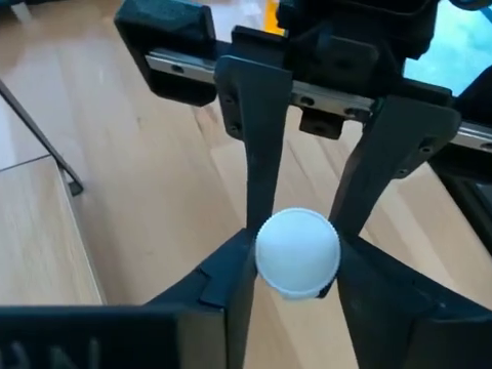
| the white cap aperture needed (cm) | 2.4 |
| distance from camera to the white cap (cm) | 9.5 |
